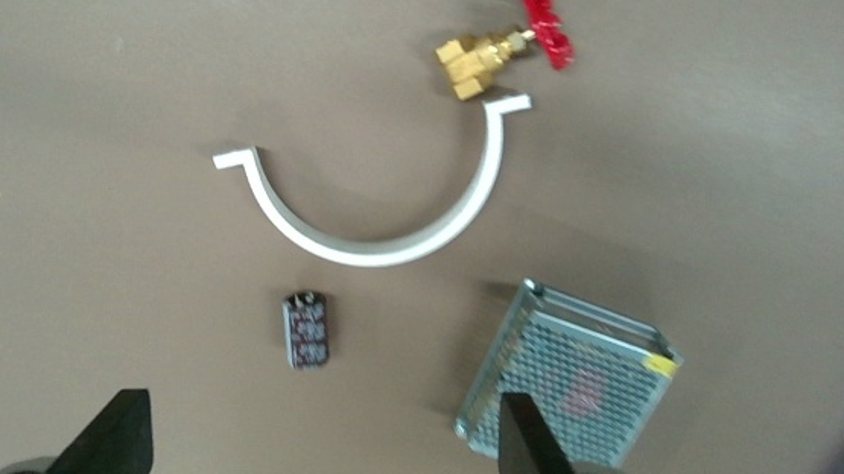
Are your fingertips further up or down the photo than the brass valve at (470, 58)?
The fingertips are further down in the photo.
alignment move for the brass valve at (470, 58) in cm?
7.3cm right and 12.9cm up should do it.
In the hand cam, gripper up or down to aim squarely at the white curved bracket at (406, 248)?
In the picture, up.
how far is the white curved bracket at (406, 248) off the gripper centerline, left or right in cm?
About 3.9cm right.
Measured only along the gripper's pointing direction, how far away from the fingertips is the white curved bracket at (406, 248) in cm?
About 22.1cm along the axis.
